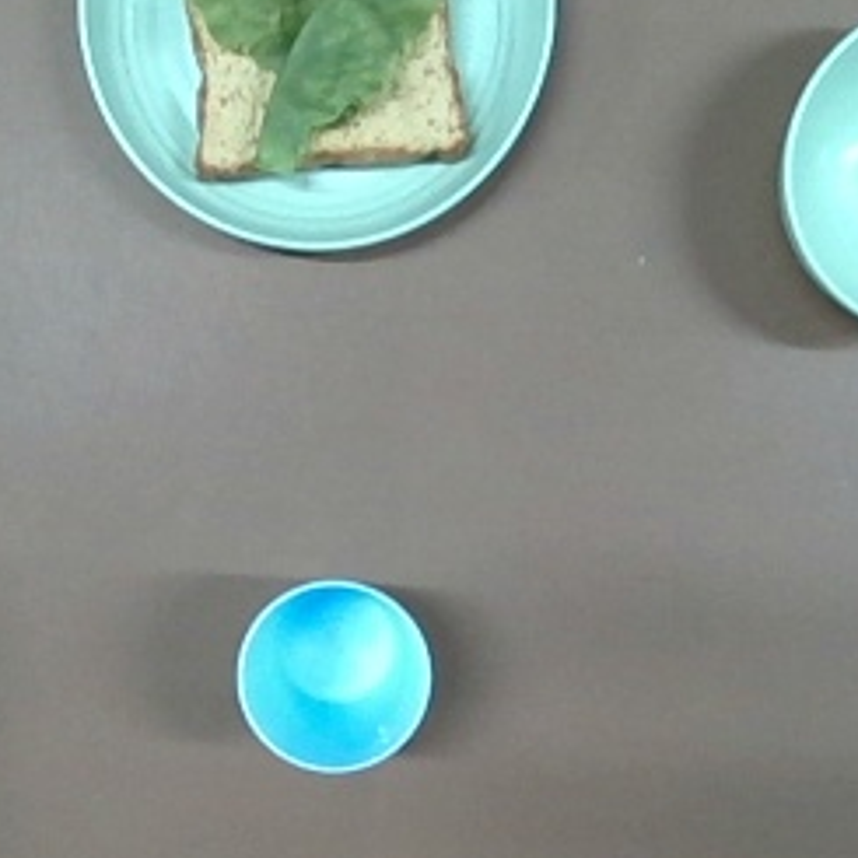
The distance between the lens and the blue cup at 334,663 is 613 mm.
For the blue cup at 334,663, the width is 82 mm.
